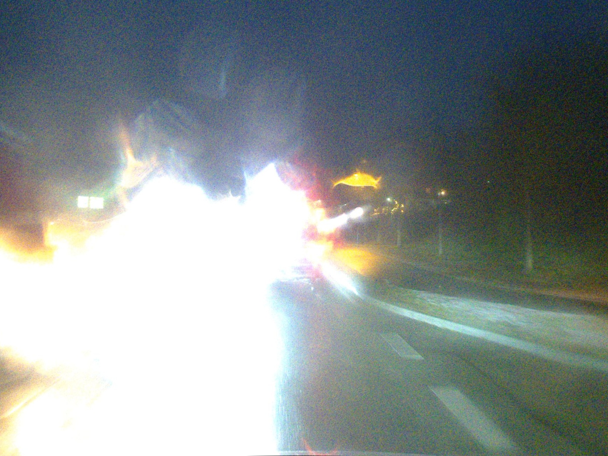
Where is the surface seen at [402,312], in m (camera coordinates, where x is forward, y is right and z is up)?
(11.06, 1.77, -1.45)

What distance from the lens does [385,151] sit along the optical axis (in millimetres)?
42913

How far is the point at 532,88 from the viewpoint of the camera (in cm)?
1713

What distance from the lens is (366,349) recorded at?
7946mm

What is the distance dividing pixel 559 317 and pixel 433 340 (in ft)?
8.04

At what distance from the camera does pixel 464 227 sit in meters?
36.5

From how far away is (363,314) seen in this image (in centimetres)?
1101

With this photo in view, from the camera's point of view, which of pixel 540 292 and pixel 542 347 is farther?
pixel 540 292

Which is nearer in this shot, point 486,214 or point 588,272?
point 588,272

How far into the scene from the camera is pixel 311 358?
741 centimetres

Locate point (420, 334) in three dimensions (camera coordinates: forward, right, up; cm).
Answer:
(898, 170, -148)

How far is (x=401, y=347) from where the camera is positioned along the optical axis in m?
7.87

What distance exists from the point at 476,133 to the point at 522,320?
10215 millimetres

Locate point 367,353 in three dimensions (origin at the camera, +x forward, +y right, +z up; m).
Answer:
(7.53, 0.78, -1.47)

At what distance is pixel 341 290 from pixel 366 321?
503 centimetres

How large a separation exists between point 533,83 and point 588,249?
6095mm

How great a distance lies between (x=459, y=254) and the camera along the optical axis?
100 ft

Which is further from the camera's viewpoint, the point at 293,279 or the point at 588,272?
the point at 588,272

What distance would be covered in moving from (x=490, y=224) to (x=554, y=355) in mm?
25823

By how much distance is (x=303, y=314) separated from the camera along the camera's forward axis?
10843 millimetres

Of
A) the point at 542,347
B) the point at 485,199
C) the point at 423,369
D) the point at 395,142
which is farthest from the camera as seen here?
the point at 395,142

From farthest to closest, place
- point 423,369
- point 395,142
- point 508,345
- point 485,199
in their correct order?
point 395,142, point 485,199, point 508,345, point 423,369

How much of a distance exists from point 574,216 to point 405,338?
61.9 ft
